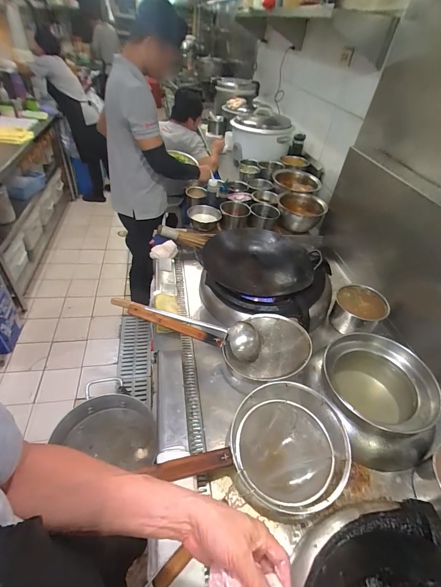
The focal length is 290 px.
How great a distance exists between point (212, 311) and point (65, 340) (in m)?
1.126

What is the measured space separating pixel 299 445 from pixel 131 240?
129.0cm

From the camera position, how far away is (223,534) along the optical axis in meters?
0.355

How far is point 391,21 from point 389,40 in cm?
7.7

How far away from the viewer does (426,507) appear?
2.053 ft

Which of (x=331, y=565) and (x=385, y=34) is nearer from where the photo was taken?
(x=331, y=565)

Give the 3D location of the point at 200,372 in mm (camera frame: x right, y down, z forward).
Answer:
(-67, 263, 969)

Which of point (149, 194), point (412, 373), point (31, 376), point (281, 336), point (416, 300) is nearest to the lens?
point (412, 373)

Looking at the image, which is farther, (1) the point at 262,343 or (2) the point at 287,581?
(1) the point at 262,343

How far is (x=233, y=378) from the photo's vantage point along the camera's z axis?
957 millimetres

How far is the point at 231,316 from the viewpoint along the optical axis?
3.727 feet

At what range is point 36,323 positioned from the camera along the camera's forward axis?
1862mm

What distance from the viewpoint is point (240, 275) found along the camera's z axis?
127.9 cm

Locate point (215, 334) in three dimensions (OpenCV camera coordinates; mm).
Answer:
(-16, 135, 957)

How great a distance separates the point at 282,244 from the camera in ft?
4.134

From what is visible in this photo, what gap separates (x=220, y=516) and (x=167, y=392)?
495 millimetres

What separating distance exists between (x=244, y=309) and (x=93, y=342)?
1192 millimetres

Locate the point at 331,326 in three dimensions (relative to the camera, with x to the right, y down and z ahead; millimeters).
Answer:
(440, 130, 1156)

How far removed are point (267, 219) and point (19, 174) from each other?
1.851m

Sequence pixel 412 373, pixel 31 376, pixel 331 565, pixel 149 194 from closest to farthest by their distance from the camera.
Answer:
pixel 331 565, pixel 412 373, pixel 149 194, pixel 31 376

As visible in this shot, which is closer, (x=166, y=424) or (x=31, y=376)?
(x=166, y=424)

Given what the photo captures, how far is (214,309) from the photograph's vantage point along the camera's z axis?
117.9 centimetres

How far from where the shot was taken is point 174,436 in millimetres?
745
